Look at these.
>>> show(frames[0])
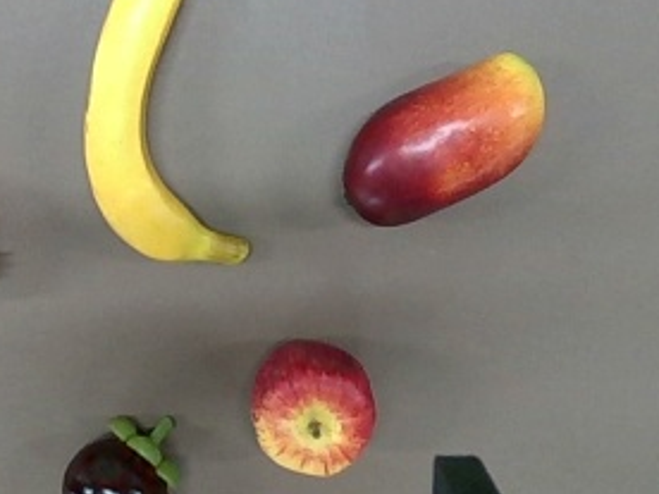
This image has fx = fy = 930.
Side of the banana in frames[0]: left.
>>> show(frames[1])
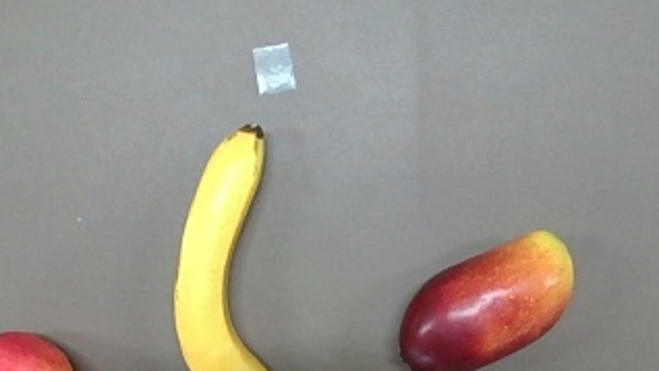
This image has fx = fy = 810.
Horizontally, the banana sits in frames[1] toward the left.
